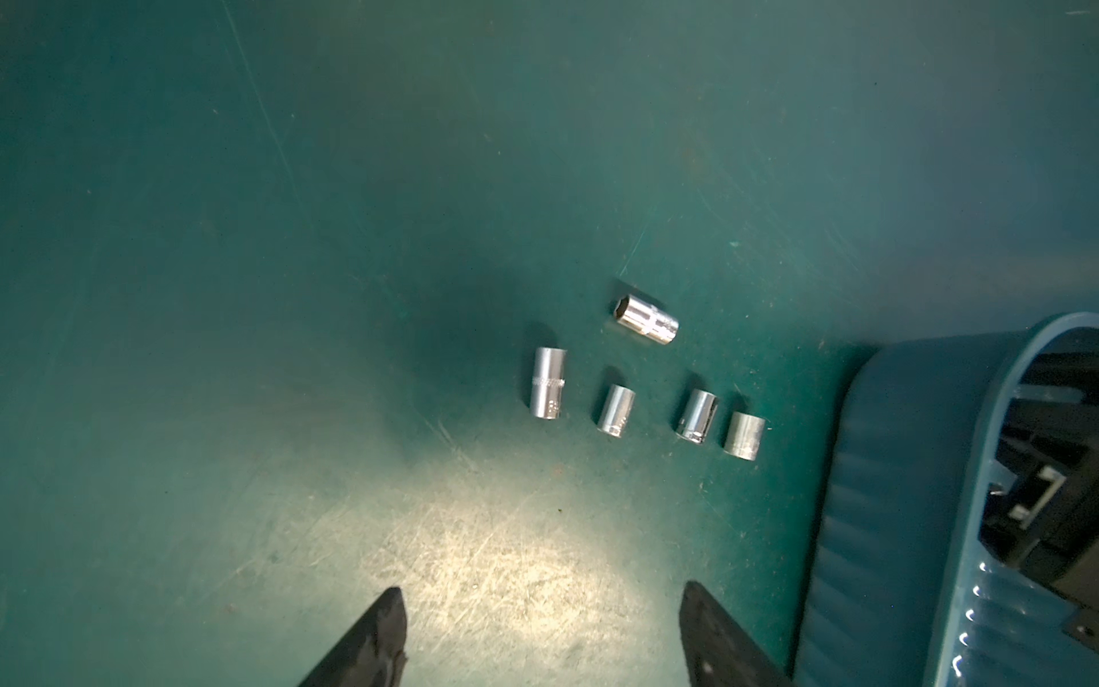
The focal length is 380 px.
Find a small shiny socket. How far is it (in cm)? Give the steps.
Pixel: (547, 382)
Edge pixels: (545, 418), (550, 347)
Size in pixels = sqrt((550 - 545)^2 + (418 - 347)^2) = 71 px
True size ≈ 2.5 cm
Depth = focal length * true size / size in pixels = 380 * 2.5 / 71 = 13.4 cm
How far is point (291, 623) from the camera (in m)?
0.14
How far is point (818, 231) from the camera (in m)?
0.18
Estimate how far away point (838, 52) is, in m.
0.18
